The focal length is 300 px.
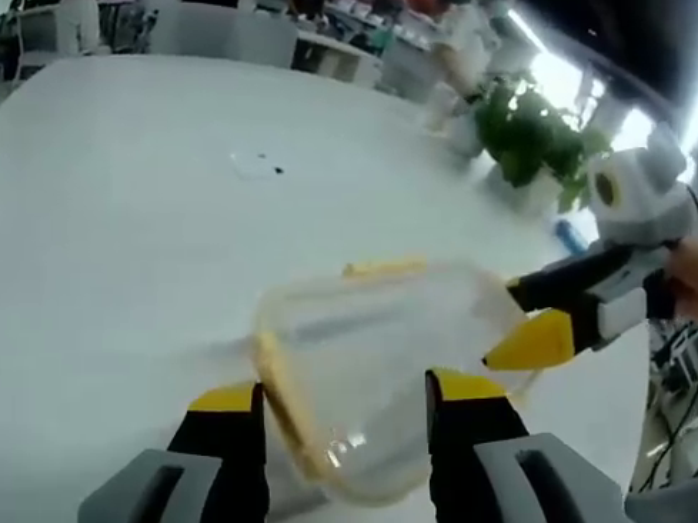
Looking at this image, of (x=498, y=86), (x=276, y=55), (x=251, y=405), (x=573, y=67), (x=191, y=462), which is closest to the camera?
(x=191, y=462)

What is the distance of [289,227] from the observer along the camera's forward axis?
27.6 centimetres

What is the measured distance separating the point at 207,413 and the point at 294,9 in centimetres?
419.8

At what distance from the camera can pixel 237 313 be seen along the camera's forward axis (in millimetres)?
196

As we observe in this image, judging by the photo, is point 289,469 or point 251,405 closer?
point 251,405

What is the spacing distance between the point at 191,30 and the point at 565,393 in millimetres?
1052

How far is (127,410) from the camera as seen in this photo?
11.9 cm

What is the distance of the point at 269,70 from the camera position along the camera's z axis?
0.680 metres

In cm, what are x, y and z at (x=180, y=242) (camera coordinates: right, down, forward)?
(-13.3, -1.3, 21.3)

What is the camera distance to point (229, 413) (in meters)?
0.081

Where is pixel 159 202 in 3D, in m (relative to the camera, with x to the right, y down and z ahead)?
(-0.170, -0.050, 0.230)

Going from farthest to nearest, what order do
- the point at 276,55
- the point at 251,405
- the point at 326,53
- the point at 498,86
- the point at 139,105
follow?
1. the point at 326,53
2. the point at 276,55
3. the point at 498,86
4. the point at 139,105
5. the point at 251,405

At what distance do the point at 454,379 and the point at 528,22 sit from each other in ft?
19.052

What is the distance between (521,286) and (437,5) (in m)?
5.628

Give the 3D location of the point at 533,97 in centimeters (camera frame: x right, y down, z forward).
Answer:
(39.4, -33.7, 48.5)

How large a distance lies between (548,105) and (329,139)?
0.487 m

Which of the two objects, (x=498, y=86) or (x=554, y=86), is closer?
(x=498, y=86)

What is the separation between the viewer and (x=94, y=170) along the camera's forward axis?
217 millimetres

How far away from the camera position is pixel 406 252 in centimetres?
32.0

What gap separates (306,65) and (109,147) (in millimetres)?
3631

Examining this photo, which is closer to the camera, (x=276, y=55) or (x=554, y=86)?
(x=276, y=55)

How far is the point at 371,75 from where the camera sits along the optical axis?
2.597 metres

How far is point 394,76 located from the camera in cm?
170.4
